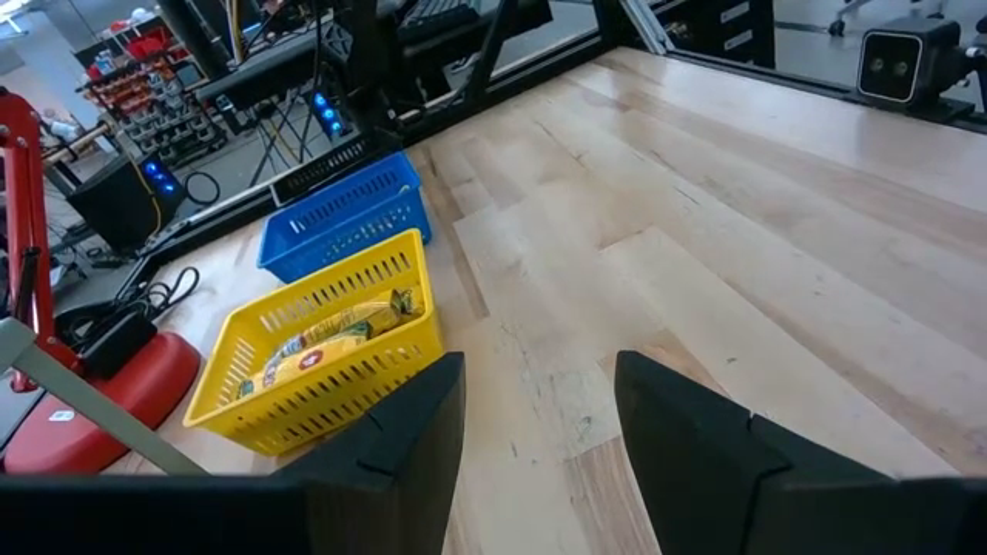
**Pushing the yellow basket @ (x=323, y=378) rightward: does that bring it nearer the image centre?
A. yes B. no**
A. yes

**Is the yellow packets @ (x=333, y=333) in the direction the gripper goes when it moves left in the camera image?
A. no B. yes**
B. yes

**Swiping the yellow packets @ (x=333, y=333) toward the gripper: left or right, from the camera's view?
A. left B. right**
B. right

